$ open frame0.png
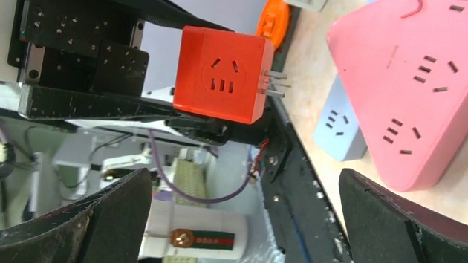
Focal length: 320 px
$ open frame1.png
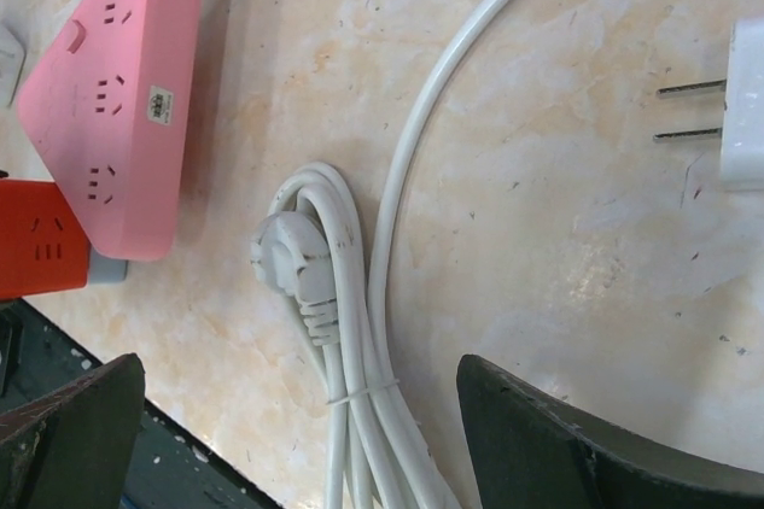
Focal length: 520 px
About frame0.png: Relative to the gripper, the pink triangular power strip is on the right.
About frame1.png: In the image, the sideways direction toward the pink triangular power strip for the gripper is left.
